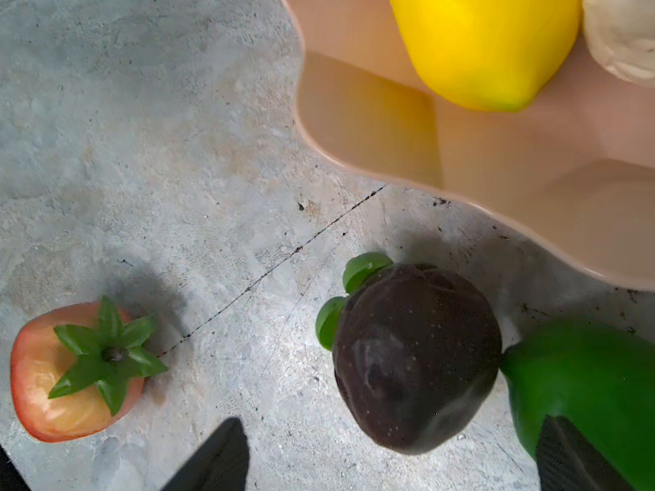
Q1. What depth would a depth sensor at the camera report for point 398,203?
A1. Looks like 188 mm.

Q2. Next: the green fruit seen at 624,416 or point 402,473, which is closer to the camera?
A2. It's the green fruit seen at 624,416.

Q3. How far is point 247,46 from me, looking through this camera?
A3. Approximately 226 mm.

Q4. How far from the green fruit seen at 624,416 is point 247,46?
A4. It's about 223 mm.

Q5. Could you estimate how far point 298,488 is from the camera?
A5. Its depth is about 207 mm.

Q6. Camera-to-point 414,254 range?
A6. It's 185 mm away.

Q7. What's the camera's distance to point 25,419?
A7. It's about 208 mm away.

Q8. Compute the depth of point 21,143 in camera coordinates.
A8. Roughly 299 mm.

